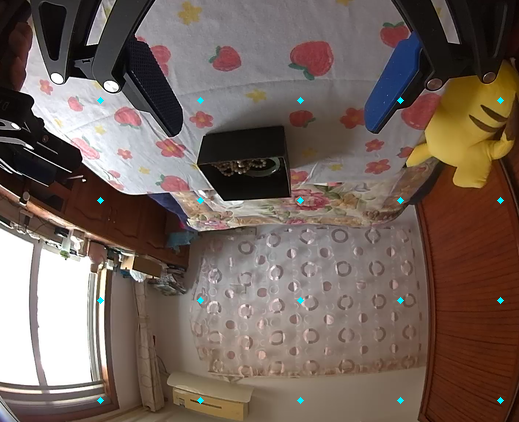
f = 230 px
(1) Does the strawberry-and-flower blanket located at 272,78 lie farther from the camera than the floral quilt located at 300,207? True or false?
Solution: false
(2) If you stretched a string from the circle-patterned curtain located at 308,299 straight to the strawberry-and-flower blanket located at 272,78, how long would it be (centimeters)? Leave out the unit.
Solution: 201
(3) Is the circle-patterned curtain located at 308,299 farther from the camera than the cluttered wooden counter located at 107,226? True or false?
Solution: true
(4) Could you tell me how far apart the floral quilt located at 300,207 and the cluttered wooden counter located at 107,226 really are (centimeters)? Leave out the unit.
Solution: 132
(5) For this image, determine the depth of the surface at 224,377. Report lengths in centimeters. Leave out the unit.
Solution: 182
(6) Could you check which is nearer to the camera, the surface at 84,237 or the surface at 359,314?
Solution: surface at 84,237
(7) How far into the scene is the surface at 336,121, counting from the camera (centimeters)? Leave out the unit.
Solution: 29
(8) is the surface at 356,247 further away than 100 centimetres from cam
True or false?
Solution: true
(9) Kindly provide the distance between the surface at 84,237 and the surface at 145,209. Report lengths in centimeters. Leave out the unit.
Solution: 60
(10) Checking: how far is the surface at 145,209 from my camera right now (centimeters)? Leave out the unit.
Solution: 174
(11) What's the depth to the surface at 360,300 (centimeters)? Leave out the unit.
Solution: 181
